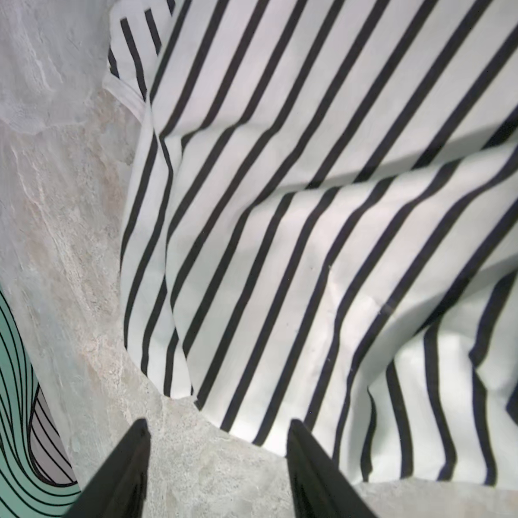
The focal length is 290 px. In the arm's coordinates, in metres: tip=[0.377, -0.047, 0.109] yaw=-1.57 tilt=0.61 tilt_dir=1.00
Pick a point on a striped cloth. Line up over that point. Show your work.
Striped cloth: at (380, 251)
Where the gripper would land: (298, 328)
Error right in the picture ≈ 0.040 m
Error up in the picture ≈ 0.047 m
Picture right, in the arm's axes = (cos(yaw), sin(yaw)) = (cos(-1.57), sin(-1.57)) = (0.001, -1.000)
Picture up, in the arm's axes = (-sin(yaw), cos(yaw)) = (1.000, 0.001)
Move = error right · picture right + error up · picture up = 0.040 · (0.001, -1.000) + 0.047 · (1.000, 0.001) = (0.047, -0.040) m
New position = tip + move = (0.377, -0.047) + (0.047, -0.040) = (0.424, -0.087) m
Length of the move = √(0.047² + (-0.040)²) = 0.062 m
Lined up already (within 0.02 m)? 0.062 ≥ 0.02, so no
